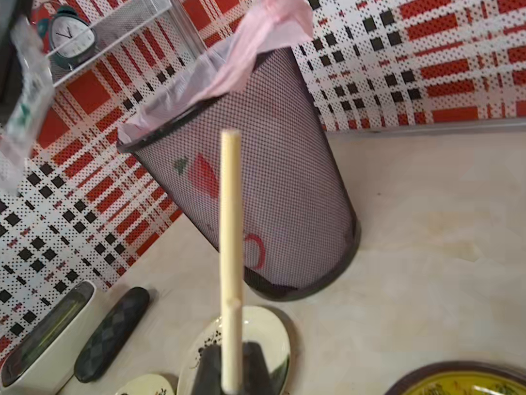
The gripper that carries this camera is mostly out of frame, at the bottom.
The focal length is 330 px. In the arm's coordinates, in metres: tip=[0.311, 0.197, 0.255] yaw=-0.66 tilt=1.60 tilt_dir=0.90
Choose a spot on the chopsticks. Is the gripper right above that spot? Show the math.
Chopsticks: pixel (230, 227)
Going straight down, the gripper lands: below the image
Offset right in the image ≈ 0.021 m
Offset up in the image ≈ 0.004 m
Image right, in the arm's axes = (cos(yaw), sin(yaw)) = (cos(-0.66), sin(-0.66)) = (0.790, -0.613)
Image up, in the arm's axes = (-sin(yaw), cos(yaw)) = (0.613, 0.790)
Move = offset right × image right + offset up × image up = 0.021 × (0.790, -0.613) + 0.004 × (0.613, 0.790) = (0.019, -0.010) m
Goal = tip + move = (0.311, 0.197) + (0.019, -0.010) = (0.330, 0.187) m
Distance to move = √(0.019² + (-0.010)²) = 0.021 m
Lined up (within 0.02 m)? 0.021 ≥ 0.02, so no
